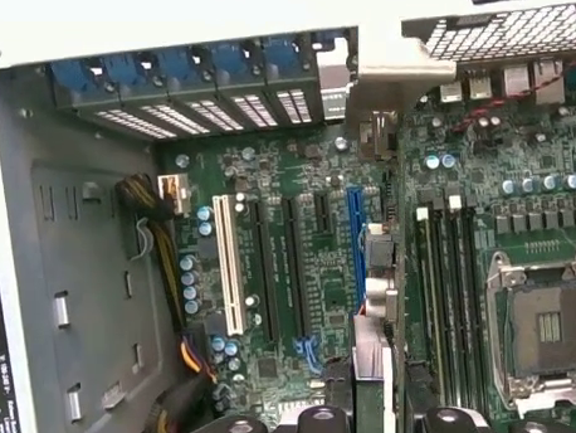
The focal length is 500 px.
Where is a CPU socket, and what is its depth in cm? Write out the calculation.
Position in the image: (548, 307)
Opposite edges: (542, 264), (556, 402)
Size in pixels = √((556 - 542)² + (402 - 264)²) = 139 px
Actual size ≈ 8.7 cm
Depth = focal length · actual size / size in pixels = 500 · 8.7 / 139 = 31.3 cm
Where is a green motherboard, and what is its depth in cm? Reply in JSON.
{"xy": [535, 203], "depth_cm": 31.4}
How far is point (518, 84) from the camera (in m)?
0.284
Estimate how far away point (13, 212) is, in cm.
17.3
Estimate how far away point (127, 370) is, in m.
0.249
